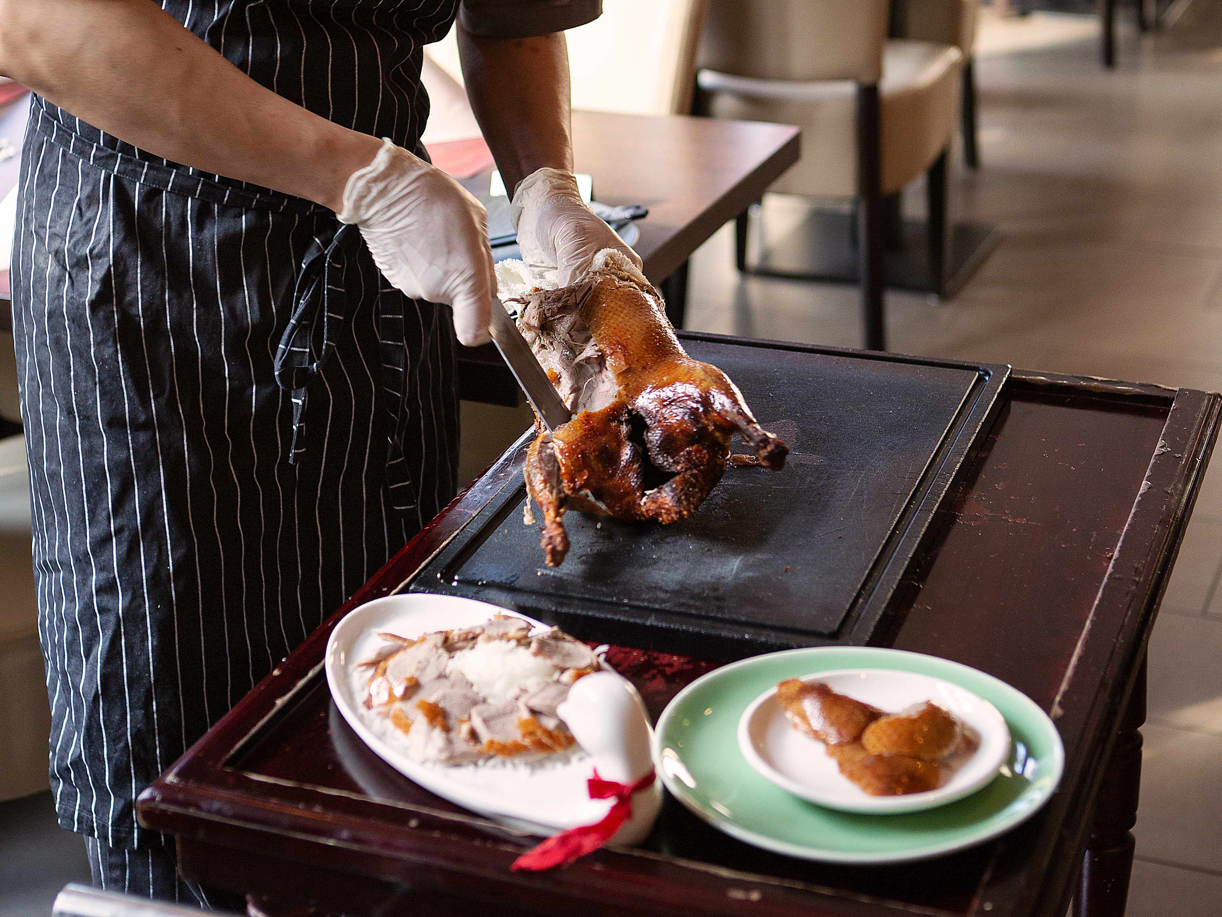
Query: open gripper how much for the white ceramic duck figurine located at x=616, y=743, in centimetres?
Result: 4.4 centimetres
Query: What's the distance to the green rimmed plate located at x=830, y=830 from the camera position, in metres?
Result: 1.274 metres
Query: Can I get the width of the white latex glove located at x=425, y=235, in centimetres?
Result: 9.7 centimetres
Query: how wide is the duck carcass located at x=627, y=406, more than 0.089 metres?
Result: Yes
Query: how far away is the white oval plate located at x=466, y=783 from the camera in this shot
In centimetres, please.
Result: 130.4 centimetres
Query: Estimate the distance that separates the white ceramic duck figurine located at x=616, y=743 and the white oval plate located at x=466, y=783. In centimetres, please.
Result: 10.3 centimetres
